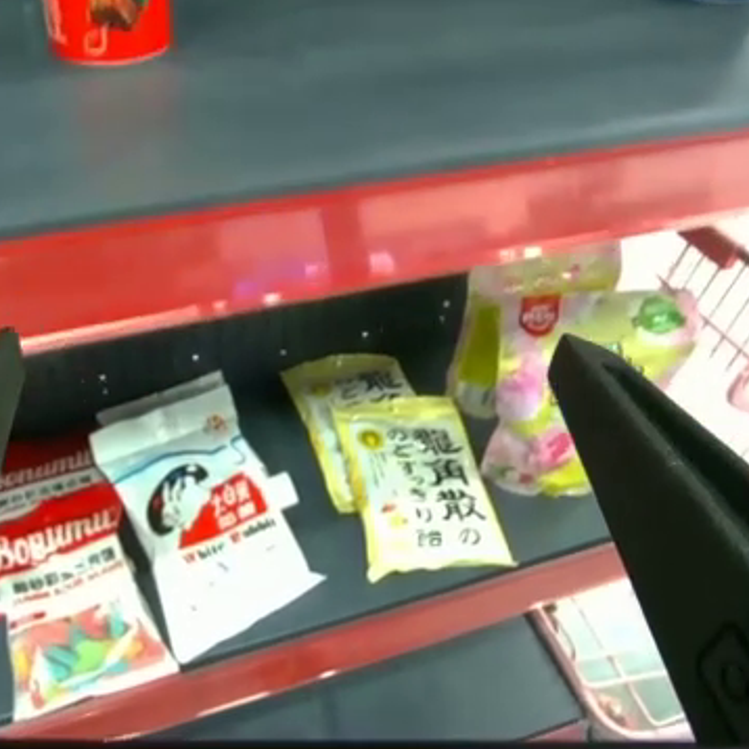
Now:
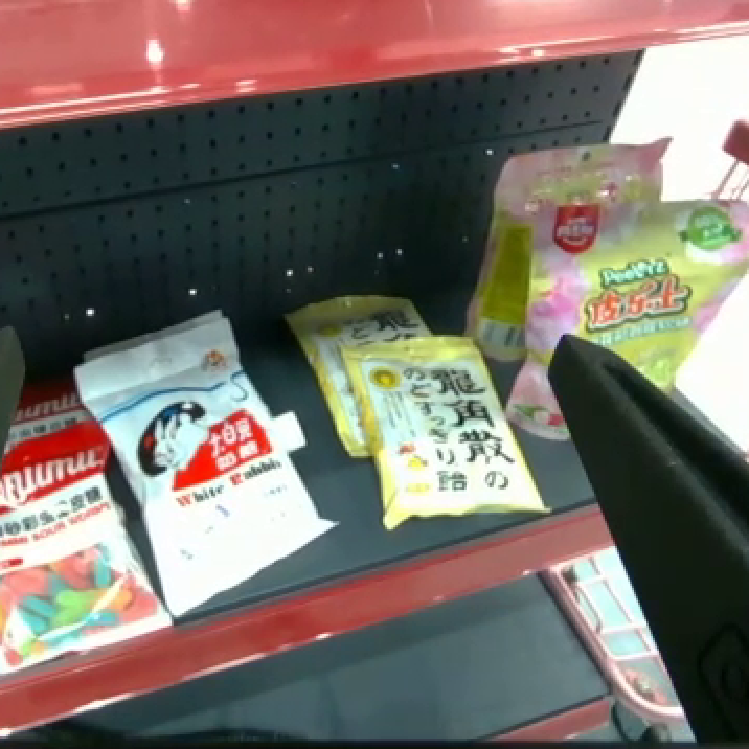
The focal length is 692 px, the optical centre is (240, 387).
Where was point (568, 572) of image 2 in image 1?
[549, 606]
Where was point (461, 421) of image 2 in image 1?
[438, 480]
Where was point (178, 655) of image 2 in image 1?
[187, 697]
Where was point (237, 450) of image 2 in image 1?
[236, 511]
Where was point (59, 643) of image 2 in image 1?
[79, 688]
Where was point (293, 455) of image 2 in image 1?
[287, 512]
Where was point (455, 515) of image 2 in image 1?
[431, 569]
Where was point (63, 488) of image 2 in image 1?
[81, 548]
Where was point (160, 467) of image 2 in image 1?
[167, 527]
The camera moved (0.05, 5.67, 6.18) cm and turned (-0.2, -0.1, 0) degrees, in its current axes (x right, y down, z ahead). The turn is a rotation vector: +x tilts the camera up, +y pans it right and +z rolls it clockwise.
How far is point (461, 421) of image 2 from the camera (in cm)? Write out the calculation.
In image 1: (438, 480)
Lens distortion: small
Without the rotation = (438, 480) rotated by (0.2, 0.1, 0) degrees = (439, 478)
Disparity in y = 478 - 421 = 57 px
Pixels from centre = 478 - 387 = 91 px
Depth = (focal length · move down - pixels from centre · move ahead) / disparity = (692 · 5.67 - 91 · 6.18) / 57 = (3923.64 - 562.38) / 57 = 3361.26 / 57 = 59.0 cm
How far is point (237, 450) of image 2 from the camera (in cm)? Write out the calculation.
In image 1: (236, 511)
Lens distortion: small
Without the rotation = (236, 511) rotated by (0.2, 0.1, 0) degrees = (237, 509)
Disparity in y = 509 - 450 = 59 px
Pixels from centre = 509 - 387 = 122 px
Depth = (focal length · move down - pixels from centre · move ahead) / disparity = (692 · 5.67 - 122 · 6.18) / 59 = (3923.64 - 753.96) / 59 = 3169.68 / 59 = 53.7 cm
